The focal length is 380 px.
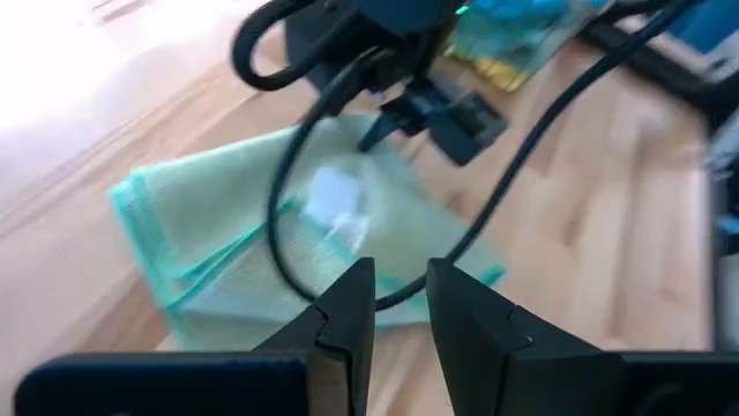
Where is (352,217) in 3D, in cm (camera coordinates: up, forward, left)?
(-0.5, 27.7, 1.4)

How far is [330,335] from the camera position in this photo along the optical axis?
0.062m

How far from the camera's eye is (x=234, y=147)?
0.263 metres

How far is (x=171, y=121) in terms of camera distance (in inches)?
11.11

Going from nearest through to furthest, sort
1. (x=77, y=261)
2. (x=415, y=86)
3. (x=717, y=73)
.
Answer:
(x=415, y=86), (x=77, y=261), (x=717, y=73)

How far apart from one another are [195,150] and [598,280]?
348 mm

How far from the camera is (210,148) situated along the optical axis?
0.280 m

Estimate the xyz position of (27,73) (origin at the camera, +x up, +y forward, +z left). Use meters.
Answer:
(0.100, 0.268, 0.249)

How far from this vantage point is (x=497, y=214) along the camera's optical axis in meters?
0.329

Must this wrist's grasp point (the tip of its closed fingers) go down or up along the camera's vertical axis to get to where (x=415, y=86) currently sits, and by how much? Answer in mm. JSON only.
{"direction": "up", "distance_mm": 82}

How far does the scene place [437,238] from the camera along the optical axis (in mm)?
292

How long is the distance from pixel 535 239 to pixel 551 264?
0.079ft

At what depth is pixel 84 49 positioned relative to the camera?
0.959 ft

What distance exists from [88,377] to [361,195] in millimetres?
255

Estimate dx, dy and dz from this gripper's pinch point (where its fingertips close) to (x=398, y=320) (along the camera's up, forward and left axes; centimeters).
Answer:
(-5.5, 14.4, -0.8)

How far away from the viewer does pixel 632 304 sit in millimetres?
322

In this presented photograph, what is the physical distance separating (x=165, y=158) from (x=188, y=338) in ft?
0.423

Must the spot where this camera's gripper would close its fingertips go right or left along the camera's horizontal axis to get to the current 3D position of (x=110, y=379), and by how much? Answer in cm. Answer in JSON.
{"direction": "left", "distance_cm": 3.5}

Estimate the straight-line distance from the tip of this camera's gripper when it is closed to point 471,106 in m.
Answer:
0.110

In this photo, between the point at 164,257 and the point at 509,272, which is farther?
the point at 509,272

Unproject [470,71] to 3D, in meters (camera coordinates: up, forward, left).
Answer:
(0.159, 0.423, -0.111)

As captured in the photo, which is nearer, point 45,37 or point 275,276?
point 275,276

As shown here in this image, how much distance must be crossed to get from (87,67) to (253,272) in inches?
8.30

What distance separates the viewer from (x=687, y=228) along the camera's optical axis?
15.57 inches

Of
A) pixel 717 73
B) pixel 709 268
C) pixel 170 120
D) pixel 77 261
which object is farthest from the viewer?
pixel 717 73

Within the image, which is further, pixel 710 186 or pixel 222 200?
pixel 710 186

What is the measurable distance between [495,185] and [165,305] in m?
0.277
